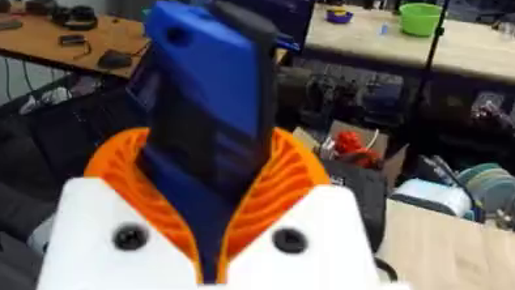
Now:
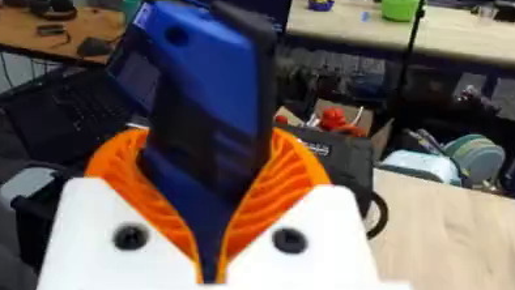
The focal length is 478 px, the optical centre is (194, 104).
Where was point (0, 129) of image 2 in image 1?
[19, 134]
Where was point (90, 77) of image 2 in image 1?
[112, 93]
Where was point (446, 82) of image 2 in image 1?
[464, 98]
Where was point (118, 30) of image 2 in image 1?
[138, 42]
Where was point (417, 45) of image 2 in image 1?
[436, 62]
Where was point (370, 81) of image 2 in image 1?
[387, 93]
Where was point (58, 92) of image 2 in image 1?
[79, 109]
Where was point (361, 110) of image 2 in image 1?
[376, 133]
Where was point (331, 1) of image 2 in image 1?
[350, 14]
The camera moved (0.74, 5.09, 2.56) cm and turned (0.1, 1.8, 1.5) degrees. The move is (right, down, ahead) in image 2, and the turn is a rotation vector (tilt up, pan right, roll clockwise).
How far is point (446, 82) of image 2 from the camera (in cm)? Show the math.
Same point in image 1: (464, 98)
Lens distortion: small
Without the rotation = (464, 98) rotated by (-0.1, -1.8, -1.5) degrees = (444, 92)
Disparity in y = 92 - 82 = 10 px
Pixels from centre = 92 - 104 = -12 px
Depth = (focal length * move down - pixels from centre * move ahead) / disparity = (478 * 5.09 - (-12) * 2.56) / 10 = (2433.02 - (-30.72)) / 10 = 2463.74 / 10 = 246.4 cm
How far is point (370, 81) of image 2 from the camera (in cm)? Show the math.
Same point in image 1: (387, 93)
Lens distortion: small
Without the rotation = (387, 93) rotated by (-0.1, -1.8, -1.5) degrees = (369, 89)
Disparity in y = 89 - 81 = 8 px, too small to triangulate
Depth by eye: about 294.0 cm
